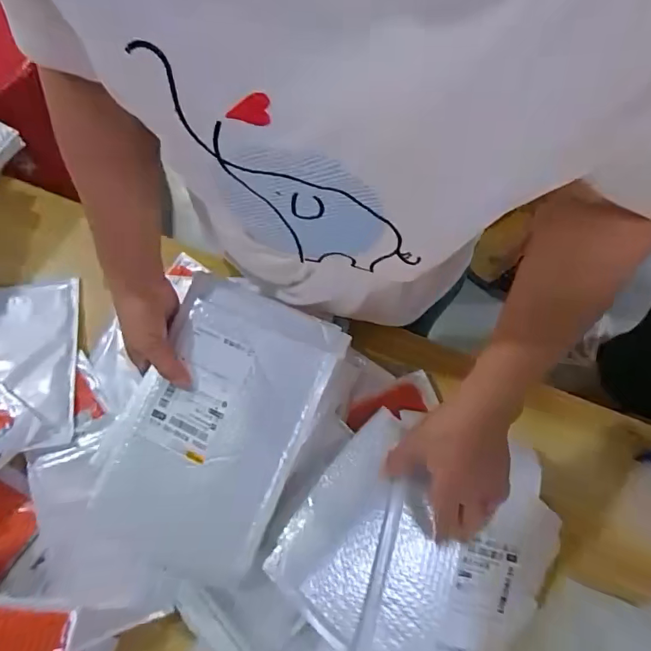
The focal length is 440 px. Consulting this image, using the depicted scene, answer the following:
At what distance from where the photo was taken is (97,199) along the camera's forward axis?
1.322 feet

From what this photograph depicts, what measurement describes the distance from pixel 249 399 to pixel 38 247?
1.421ft

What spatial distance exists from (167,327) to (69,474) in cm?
19.3

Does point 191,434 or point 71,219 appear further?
point 71,219

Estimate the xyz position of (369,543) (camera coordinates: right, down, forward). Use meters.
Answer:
(0.043, 0.213, 0.426)

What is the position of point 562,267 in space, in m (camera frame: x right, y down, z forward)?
(0.198, -0.048, 0.364)

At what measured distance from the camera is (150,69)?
0.199 m

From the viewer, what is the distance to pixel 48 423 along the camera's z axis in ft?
1.739

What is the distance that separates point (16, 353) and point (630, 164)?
0.661m

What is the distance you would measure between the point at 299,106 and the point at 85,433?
493mm

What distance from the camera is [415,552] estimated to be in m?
0.432

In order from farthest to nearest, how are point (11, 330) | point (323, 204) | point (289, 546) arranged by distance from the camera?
1. point (11, 330)
2. point (289, 546)
3. point (323, 204)

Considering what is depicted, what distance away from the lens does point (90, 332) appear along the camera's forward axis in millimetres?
586

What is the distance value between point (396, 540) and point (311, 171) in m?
0.362

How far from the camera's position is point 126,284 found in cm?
42.7

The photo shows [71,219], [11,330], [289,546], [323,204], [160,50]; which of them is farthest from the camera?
[71,219]

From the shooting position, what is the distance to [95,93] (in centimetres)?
37.5

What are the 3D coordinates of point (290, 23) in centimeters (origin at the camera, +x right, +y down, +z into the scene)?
(-1.4, -12.2, 17.7)

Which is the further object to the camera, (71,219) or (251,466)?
(71,219)

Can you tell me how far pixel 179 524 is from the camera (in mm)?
439

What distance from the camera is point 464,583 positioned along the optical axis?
440mm

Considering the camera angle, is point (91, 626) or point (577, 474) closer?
point (91, 626)

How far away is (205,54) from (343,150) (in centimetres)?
7.4
